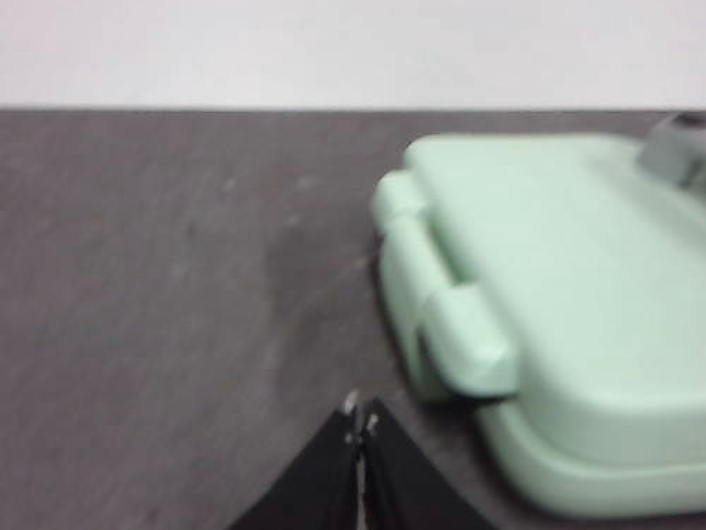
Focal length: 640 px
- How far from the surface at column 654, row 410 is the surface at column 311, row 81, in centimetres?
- It comes to 57.0 centimetres.
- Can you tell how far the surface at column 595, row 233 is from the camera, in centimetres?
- It's about 31.1 centimetres away.
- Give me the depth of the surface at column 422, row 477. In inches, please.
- The depth is 3.5 inches.
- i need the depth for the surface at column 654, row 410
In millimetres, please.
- About 216 millimetres from the camera.
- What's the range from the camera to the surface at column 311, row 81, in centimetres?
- It's roughly 70.7 centimetres from the lens.
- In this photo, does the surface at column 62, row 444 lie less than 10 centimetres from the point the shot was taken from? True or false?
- false
